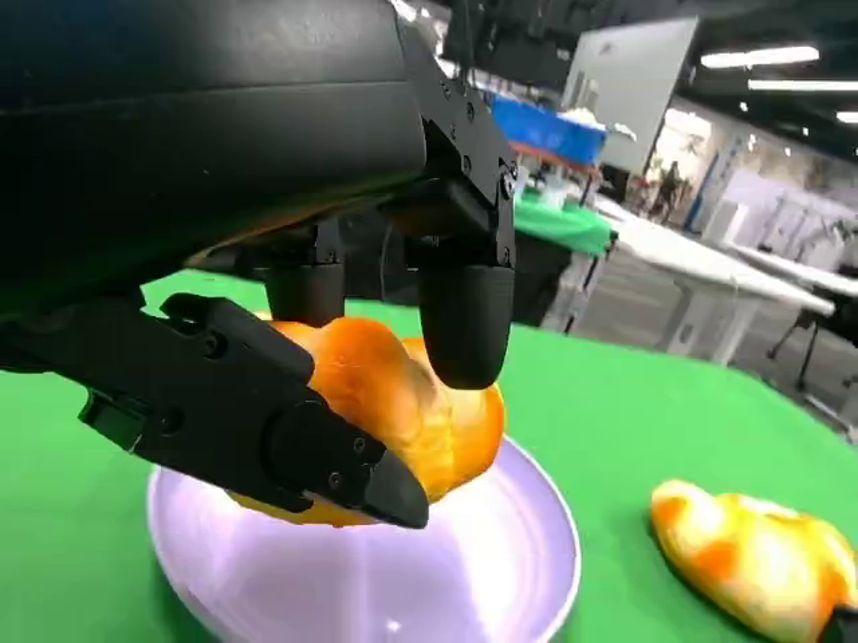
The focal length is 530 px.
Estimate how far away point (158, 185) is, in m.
0.060
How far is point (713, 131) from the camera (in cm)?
539.5
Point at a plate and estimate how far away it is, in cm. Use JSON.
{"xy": [489, 575], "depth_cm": 24.7}
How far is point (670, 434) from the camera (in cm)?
44.6
